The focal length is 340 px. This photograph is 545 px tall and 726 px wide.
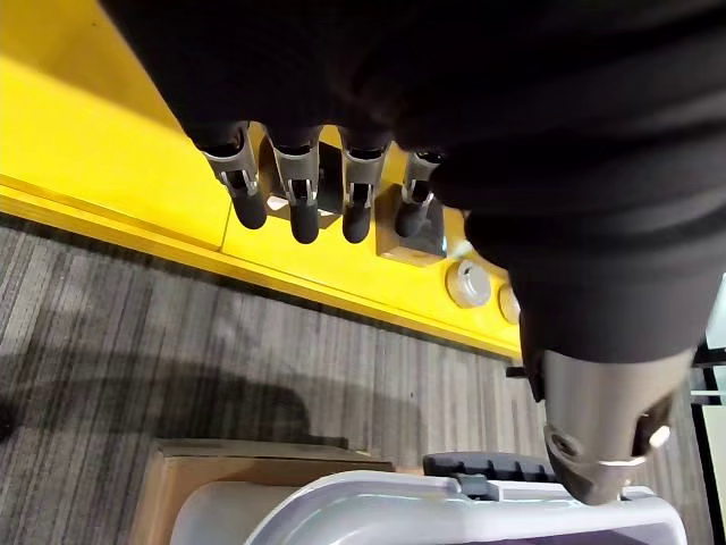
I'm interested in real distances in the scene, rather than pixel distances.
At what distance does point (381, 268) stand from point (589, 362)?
1.502 feet

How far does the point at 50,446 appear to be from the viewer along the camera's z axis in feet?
1.440

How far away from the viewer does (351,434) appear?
66.6 centimetres

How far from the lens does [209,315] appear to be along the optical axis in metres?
0.576

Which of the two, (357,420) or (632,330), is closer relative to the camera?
(632,330)

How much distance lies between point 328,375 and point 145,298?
33.6cm

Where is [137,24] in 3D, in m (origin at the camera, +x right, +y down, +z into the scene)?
(-0.042, -0.046, 0.061)

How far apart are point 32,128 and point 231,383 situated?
16.13 inches

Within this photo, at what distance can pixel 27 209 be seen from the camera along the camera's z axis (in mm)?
331

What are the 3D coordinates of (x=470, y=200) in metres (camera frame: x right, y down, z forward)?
(0.019, -0.016, 0.066)

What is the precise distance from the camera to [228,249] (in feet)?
1.351

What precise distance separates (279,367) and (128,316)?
24.6 cm

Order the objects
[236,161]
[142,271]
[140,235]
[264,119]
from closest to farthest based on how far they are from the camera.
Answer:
1. [264,119]
2. [236,161]
3. [140,235]
4. [142,271]

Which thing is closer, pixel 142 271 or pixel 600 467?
pixel 600 467

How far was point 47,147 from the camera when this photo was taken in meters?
0.335

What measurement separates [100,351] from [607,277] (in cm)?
61.2

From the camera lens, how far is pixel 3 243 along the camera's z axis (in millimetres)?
456

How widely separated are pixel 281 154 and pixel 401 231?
0.239 feet

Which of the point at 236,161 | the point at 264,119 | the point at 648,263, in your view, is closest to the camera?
the point at 648,263

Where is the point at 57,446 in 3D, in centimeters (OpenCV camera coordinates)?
(-40.9, 21.2, 44.2)

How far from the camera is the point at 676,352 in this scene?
2.71 inches

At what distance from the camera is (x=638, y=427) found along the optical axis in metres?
0.083

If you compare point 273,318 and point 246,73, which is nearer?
point 246,73
